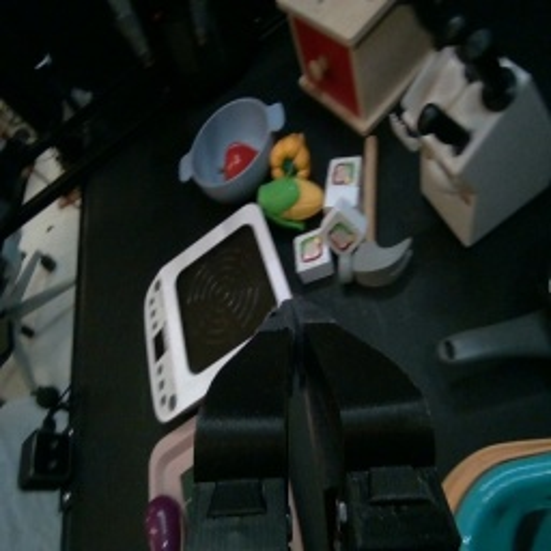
Tell me which of the grey-blue bowl at column 218, row 171 and the surface at column 302, row 272 is more distant from the lens. grey-blue bowl at column 218, row 171
Please compare the surface at column 528, row 171 and the surface at column 218, row 158 and say which is nearer to the camera. surface at column 528, row 171
The surface at column 246, row 433 — depth, in millimeters? Number only. 71
Could you estimate how far the surface at column 302, row 112 is from the camera, in millimeters? Number only. 506
Is the separation between the surface at column 242, row 446 and the camera under 33 mm? No.
what is distance of the surface at column 119, row 334 to the camera
Use millimeters. Number only. 463
What is the true 3D distance from the grey-blue bowl at column 218, row 171 to the surface at column 302, row 272, in millimeters? Number only. 216
